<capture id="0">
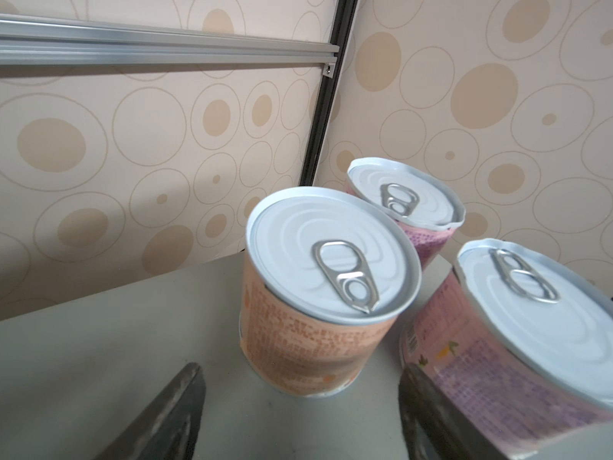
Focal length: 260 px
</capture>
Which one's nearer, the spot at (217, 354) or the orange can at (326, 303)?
The orange can at (326, 303)

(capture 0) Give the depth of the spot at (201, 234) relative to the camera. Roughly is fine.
~549 mm

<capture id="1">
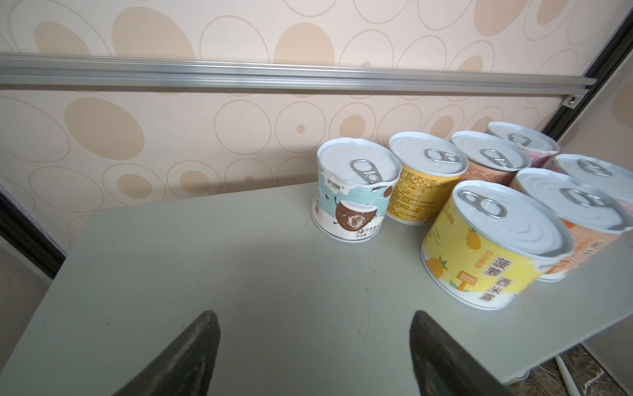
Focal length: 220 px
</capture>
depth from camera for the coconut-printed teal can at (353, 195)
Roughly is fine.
~173 mm

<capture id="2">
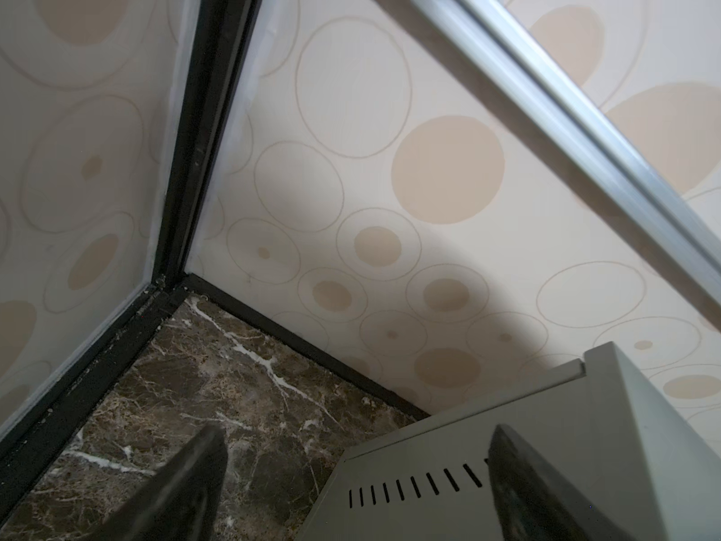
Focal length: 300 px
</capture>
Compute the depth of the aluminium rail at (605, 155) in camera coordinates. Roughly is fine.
~234 mm

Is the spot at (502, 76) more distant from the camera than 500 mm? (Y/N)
N

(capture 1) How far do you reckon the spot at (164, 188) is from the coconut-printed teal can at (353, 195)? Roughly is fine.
~454 mm

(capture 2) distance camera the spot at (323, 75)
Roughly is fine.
~264 mm

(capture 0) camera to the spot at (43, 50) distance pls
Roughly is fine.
~217 mm

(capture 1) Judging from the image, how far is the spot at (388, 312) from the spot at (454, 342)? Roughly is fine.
~92 mm

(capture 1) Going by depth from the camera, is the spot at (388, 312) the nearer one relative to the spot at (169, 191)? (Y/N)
Y

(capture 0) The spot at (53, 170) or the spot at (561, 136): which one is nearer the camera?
The spot at (53, 170)

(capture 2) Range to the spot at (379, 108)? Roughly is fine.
~272 mm

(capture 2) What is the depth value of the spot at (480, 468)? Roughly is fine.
~217 mm

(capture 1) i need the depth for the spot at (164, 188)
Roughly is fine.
~467 mm

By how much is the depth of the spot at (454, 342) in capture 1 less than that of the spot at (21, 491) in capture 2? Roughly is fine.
180 mm

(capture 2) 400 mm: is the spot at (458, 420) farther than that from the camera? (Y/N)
N

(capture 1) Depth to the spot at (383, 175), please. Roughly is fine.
~184 mm

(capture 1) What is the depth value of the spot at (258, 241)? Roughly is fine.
~197 mm

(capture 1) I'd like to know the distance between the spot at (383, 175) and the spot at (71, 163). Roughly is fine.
~535 mm

